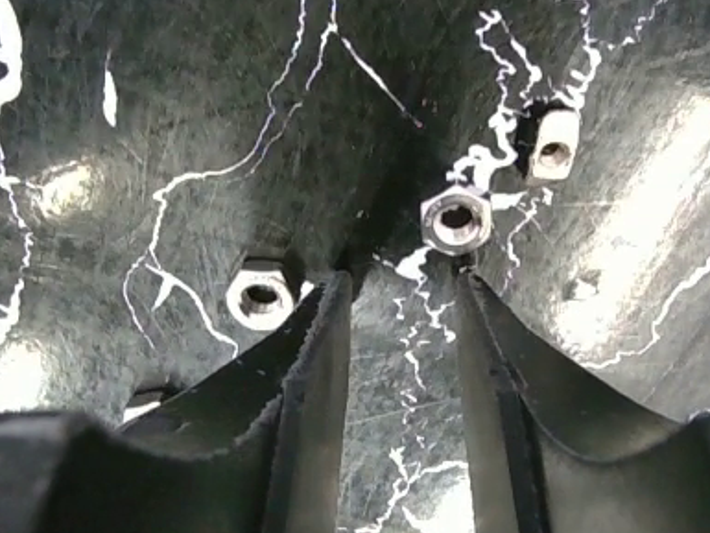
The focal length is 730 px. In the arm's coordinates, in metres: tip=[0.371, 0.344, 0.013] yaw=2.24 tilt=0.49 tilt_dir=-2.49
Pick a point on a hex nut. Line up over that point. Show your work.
Hex nut: at (458, 216)
Where the gripper would land: (400, 284)
Offset right in the image ~ 0.012 m
Offset up in the image ~ 0.016 m
Image right, in the arm's axes = (cos(yaw), sin(yaw)) = (cos(2.24), sin(2.24)) = (-0.620, 0.784)
Image up, in the arm's axes = (-sin(yaw), cos(yaw)) = (-0.784, -0.620)
Move = offset right * image right + offset up * image up = 0.012 * (-0.620, 0.784) + 0.016 * (-0.784, -0.620) = (-0.020, -0.001) m
Goal = tip + move = (0.371, 0.344) + (-0.020, -0.001) = (0.351, 0.343) m
Length of the move = sqrt((-0.020)**2 + (-0.001)**2) = 0.02002 m
Lined up already (within 0.02 m)? 0.02002 >= 0.02, so no
